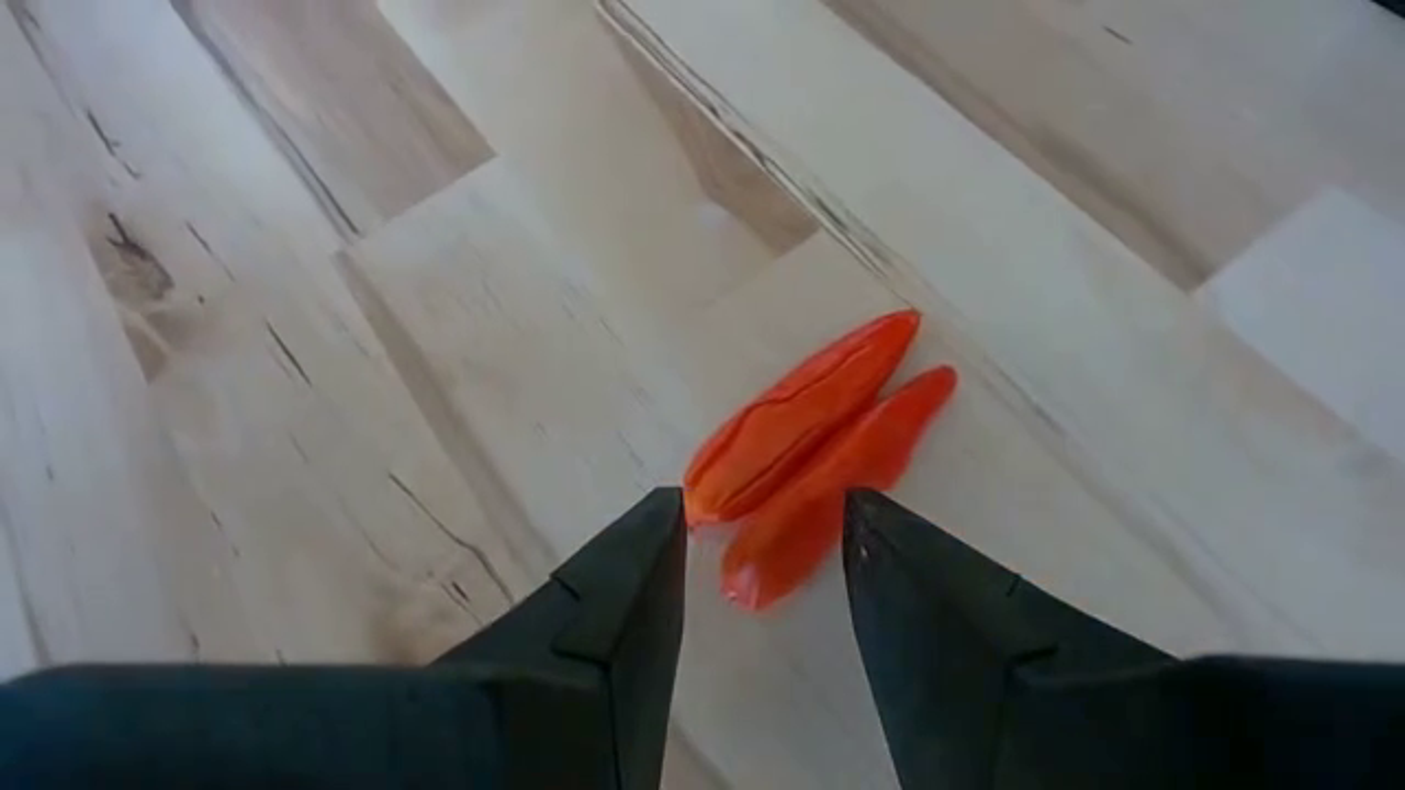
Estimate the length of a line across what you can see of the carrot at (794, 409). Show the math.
Physical span ≈ 1.3 cm
Edges: (773, 386), (823, 440)
Span in the image = √((823 - 773)² + (440 - 386)²) = 74 px
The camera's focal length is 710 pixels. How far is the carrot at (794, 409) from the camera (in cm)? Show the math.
Depth = focal length × physical span / span in the image = 710 × 1.3 / 74 = 12.5 cm
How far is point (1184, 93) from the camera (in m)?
0.154
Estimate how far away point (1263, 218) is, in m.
0.140
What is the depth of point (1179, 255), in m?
0.139
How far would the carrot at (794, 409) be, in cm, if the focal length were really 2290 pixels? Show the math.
Depth = focal length × physical span / span in the image = 2290 × 1.3 / 74 = 40.2 cm
